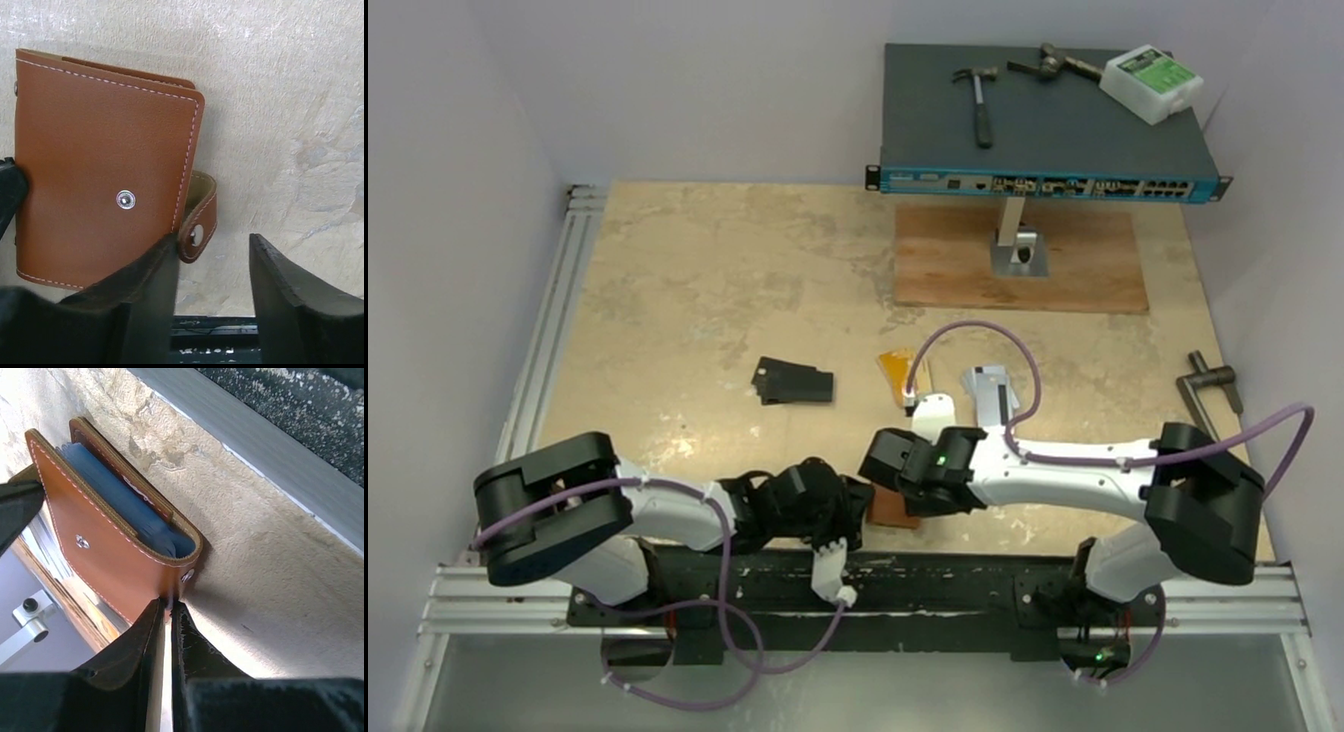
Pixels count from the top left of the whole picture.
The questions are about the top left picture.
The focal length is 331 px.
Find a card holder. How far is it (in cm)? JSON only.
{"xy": [103, 159], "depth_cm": 14.0}
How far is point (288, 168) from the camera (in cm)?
16.9
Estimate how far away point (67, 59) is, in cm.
13.7
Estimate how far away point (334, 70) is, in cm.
15.4
